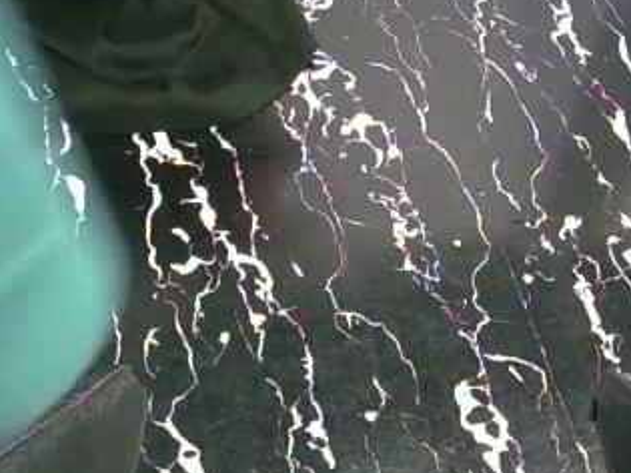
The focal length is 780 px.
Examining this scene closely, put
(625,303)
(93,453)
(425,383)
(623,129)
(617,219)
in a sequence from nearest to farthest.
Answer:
(93,453) < (425,383) < (625,303) < (617,219) < (623,129)

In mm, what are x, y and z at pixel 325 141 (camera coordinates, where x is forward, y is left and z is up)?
(503, -7, 60)

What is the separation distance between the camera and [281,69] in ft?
1.707

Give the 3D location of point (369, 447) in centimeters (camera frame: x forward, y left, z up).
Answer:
(40.9, -2.9, -11.2)

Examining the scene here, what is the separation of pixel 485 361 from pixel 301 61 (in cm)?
23.2

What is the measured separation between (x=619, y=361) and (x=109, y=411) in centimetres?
39.4

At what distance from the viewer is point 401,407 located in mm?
422

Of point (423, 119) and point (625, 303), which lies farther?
point (423, 119)

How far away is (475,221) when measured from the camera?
489 mm

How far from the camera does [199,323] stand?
43.0 cm

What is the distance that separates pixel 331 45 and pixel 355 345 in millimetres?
219

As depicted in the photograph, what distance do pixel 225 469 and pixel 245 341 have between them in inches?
2.78

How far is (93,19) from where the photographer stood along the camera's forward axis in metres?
0.489

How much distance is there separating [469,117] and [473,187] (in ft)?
0.187

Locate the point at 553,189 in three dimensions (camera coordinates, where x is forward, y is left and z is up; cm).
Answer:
(51.1, -15.9, 3.1)

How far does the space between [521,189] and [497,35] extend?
0.134 m

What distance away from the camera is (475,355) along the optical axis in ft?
1.455

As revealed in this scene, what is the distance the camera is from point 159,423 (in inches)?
15.76

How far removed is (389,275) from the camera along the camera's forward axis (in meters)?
0.461

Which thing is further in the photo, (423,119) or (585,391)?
(423,119)

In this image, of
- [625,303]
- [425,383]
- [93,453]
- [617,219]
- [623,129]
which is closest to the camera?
[93,453]

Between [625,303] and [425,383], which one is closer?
[425,383]

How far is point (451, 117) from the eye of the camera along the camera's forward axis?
528 millimetres
